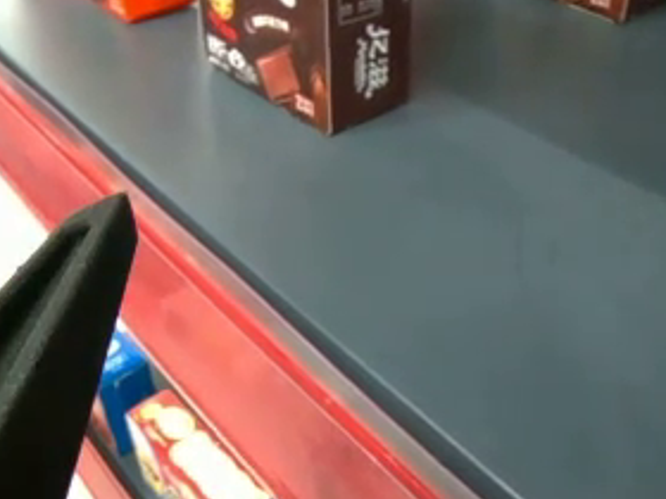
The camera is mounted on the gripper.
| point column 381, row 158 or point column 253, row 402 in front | point column 253, row 402 |
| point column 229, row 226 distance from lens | 28 centimeters |
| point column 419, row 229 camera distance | 27 centimeters |
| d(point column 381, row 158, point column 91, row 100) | 13 centimeters |
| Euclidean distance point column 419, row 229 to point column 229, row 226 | 7 centimeters |
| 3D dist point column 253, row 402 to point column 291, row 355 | 3 centimeters |
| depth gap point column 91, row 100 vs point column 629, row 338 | 11 centimeters |
